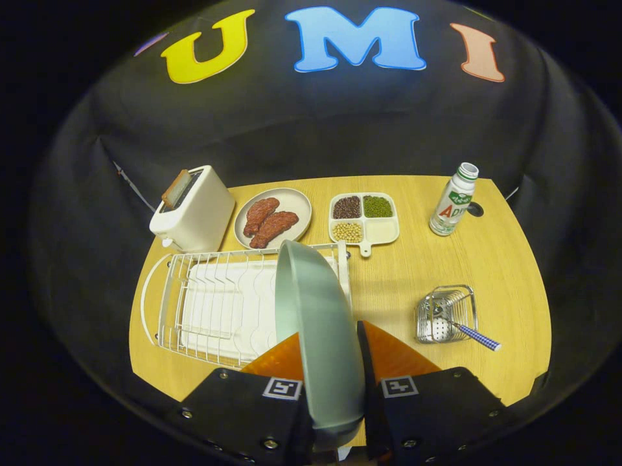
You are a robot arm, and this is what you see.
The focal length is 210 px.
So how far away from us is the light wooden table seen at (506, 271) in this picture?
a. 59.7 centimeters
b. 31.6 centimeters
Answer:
b
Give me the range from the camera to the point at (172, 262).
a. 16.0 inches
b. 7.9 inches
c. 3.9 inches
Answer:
a
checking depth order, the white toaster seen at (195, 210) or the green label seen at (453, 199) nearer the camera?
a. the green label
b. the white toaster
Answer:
a
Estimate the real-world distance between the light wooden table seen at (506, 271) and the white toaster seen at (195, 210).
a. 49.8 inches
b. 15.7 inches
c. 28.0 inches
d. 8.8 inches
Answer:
c
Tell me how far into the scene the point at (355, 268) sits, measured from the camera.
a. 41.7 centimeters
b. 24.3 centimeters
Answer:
a
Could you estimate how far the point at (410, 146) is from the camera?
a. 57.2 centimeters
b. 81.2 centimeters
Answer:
a
